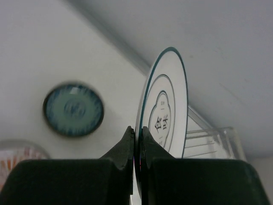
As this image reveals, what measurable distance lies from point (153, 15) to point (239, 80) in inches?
12.93

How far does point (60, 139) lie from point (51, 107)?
0.084 meters

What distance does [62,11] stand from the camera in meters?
0.529

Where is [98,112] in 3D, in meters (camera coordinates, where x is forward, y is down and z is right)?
(0.451, 0.024, -0.108)

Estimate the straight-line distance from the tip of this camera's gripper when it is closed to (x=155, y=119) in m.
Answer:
0.035

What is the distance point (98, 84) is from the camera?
51.2 cm

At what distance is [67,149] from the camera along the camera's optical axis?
0.418 m

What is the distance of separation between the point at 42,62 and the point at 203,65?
0.474 m

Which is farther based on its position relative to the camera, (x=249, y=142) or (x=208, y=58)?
(x=249, y=142)

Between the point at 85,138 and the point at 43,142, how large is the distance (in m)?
0.100

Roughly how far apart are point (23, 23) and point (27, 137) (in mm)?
318

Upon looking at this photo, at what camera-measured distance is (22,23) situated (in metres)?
0.461

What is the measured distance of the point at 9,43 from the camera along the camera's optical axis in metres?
0.430

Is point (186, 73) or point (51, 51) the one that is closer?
point (51, 51)

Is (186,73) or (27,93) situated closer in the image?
(27,93)

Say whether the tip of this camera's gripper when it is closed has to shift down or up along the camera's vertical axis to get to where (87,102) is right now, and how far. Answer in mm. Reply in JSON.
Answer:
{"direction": "up", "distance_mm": 27}

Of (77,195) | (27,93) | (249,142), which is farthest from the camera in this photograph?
(249,142)

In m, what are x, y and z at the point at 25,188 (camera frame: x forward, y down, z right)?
(0.031, 0.016, -0.021)

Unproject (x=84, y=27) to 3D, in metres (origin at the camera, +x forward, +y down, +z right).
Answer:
(0.547, -0.248, -0.178)

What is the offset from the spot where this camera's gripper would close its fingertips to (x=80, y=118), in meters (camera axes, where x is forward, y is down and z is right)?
(0.279, 0.014, -0.146)

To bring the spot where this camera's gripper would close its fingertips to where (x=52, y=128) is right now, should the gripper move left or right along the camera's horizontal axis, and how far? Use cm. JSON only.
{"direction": "left", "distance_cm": 20.9}

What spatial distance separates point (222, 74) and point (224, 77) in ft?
0.036

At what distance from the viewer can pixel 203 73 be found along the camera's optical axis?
551 mm

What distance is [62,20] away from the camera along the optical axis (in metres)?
0.520

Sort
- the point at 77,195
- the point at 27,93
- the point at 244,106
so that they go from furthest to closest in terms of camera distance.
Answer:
the point at 244,106
the point at 27,93
the point at 77,195

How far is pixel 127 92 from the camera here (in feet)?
1.801

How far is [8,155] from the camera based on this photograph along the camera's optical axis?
357 mm
